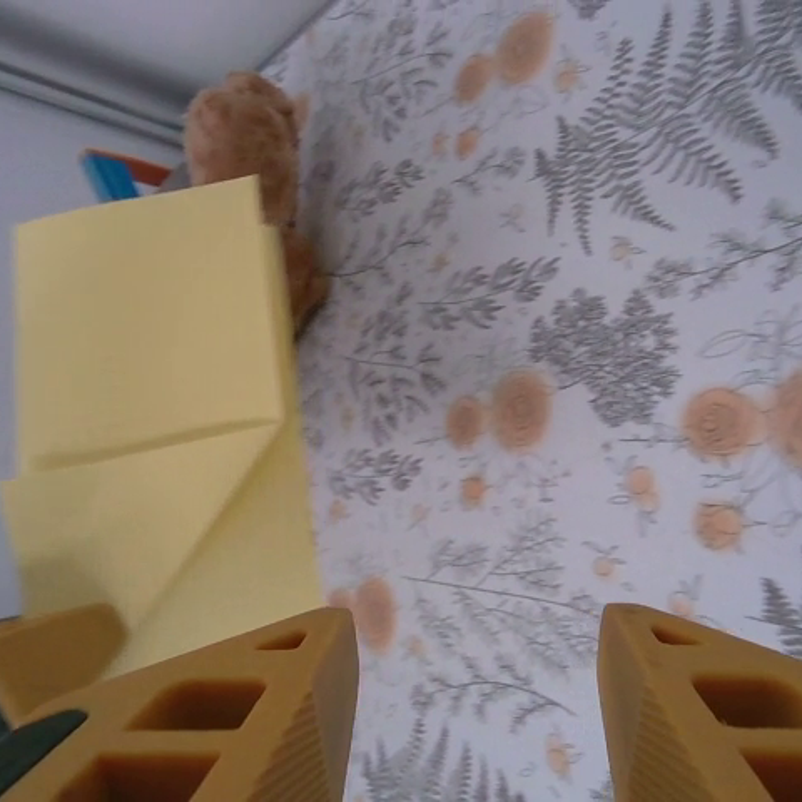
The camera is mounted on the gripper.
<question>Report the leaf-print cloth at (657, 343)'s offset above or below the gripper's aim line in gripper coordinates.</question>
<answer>down 3.0 centimeters</answer>
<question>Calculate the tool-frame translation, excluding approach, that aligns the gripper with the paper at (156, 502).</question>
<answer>left 11.1 centimeters / down 6.0 centimeters</answer>
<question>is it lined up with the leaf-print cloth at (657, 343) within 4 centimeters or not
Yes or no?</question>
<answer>no</answer>
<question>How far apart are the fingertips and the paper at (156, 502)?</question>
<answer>approx. 17.4 centimeters</answer>
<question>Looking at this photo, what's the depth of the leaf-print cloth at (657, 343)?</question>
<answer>approx. 27.9 centimeters</answer>
